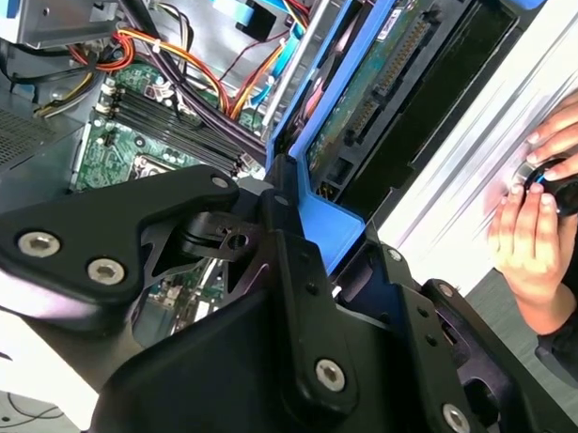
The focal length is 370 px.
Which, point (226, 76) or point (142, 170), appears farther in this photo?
point (142, 170)

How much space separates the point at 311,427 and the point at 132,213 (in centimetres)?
5.7

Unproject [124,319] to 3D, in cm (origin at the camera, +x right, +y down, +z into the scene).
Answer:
(-3.0, 1.9, 6.8)

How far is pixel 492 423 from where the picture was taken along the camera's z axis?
0.090 metres

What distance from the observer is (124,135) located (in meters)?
0.387

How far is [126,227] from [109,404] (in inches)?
1.43

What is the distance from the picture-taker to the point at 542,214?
0.395 metres

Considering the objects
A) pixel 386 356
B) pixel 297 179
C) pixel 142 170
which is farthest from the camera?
pixel 142 170

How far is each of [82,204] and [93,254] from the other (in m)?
0.015

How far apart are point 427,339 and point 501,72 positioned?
390 mm

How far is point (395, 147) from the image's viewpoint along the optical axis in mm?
135

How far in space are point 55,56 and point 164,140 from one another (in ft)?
0.410

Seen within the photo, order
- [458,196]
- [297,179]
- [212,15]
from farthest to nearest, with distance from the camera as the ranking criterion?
[458,196] > [212,15] > [297,179]

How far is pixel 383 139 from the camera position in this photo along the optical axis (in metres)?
0.135

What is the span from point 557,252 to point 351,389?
0.452m

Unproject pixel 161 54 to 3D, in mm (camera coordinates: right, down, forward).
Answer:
(-98, -124, 284)

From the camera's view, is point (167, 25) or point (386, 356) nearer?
point (386, 356)

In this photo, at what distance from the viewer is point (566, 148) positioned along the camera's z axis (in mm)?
383

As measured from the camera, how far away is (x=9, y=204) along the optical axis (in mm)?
303

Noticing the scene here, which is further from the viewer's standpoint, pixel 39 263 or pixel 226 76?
pixel 226 76

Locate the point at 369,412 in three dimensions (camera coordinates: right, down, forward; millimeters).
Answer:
(15, 37, 69)

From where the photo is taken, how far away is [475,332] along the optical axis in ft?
0.343

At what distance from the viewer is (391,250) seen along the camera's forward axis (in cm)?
12.9
